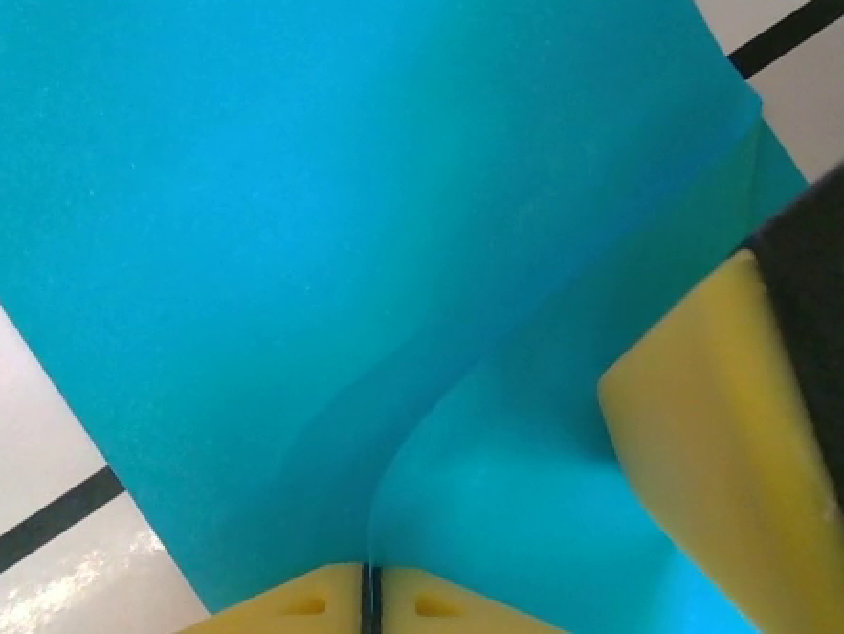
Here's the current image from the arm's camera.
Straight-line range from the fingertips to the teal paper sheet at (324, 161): 56 mm.
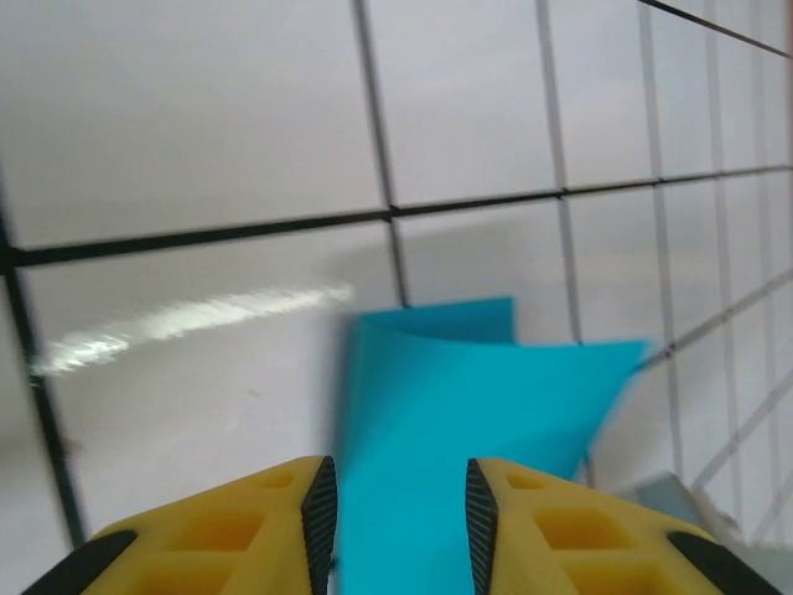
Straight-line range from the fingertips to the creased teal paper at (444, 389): 54 mm.
